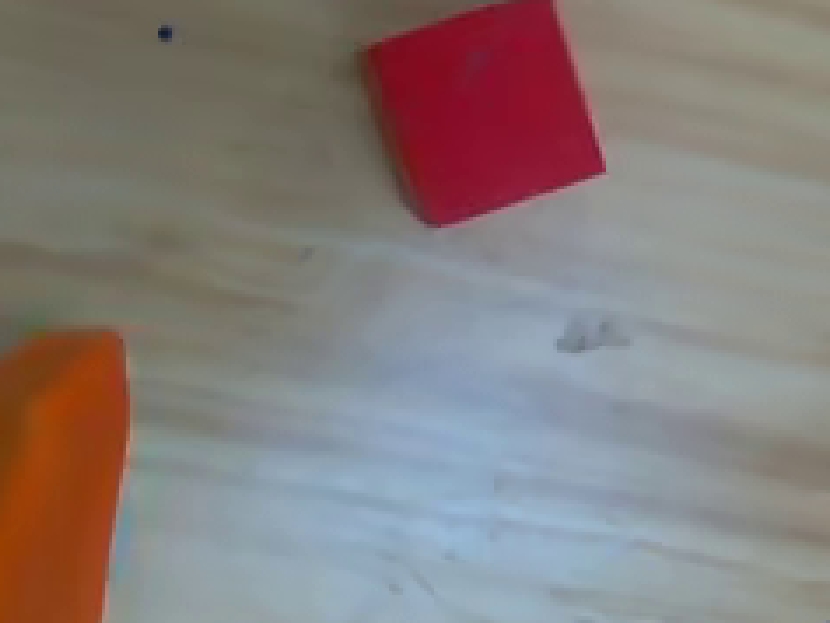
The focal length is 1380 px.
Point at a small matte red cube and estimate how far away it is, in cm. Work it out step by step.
Pixel: (481, 106)
Edge pixels: (391, 140), (577, 78)
Size in the image = sqrt((577 - 391)**2 + (140 - 78)**2) = 196 px
Physical size ~ 4.0 cm
Distance from the camera = focal length * physical size / size in the image = 1380 * 4.0 / 196 = 28.2 cm
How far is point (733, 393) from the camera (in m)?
0.340
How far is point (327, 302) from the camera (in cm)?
32.6
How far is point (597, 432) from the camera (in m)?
0.338
